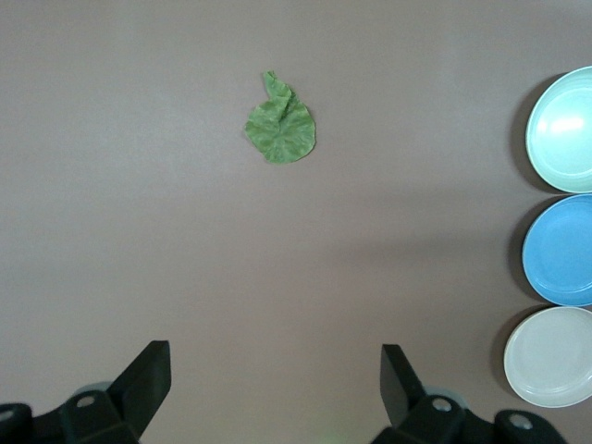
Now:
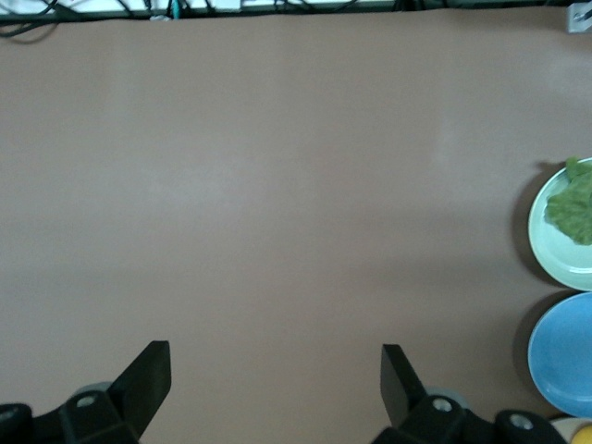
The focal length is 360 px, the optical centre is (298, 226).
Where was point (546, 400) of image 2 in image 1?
[538, 297]
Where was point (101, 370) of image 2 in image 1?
[130, 294]
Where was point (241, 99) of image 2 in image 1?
[254, 20]
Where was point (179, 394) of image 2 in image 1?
[207, 312]
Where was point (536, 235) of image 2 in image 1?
[534, 149]
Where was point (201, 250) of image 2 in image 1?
[220, 173]
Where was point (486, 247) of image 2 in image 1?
[488, 159]
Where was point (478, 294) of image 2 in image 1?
[481, 204]
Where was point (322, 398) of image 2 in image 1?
[340, 307]
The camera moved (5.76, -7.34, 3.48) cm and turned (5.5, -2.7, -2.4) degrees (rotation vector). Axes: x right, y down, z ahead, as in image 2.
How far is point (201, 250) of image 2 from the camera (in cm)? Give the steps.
Match in image 1: (220, 173)
Lens distortion: small
With the camera's turn undone = (220, 173) rotated by (-5.5, 2.7, 2.4) degrees = (240, 205)
Disparity in y = 205 − 250 = -45 px
Pixels from centre = 205 − 226 = -21 px
Depth = (focal length × move down − pixels from centre × move ahead) / disparity = (360 × (-7.34) − (-21) × 3.48) / (-45) = (-2642.4 − (-73.08)) / (-45) = -2569.32 / (-45) = 57.1 cm
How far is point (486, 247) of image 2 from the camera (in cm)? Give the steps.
Match in image 1: (488, 159)
Lens distortion: small
With the camera's turn undone = (488, 159) rotated by (-5.5, 2.7, 2.4) degrees = (510, 201)
Disparity in y = 201 − 247 = -46 px
Pixels from centre = 201 − 226 = -25 px
Depth = (focal length × move down − pixels from centre × move ahead) / disparity = (360 × (-7.34) − (-25) × 3.48) / (-46) = (-2642.4 − (-87)) / (-46) = -2555.4 / (-46) = 55.6 cm
